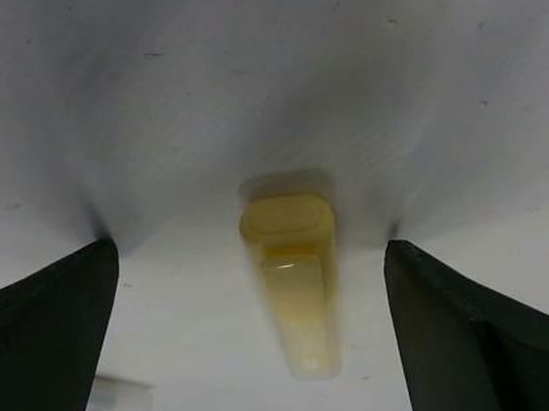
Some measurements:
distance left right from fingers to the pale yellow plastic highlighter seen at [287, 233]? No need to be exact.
0.01 meters right

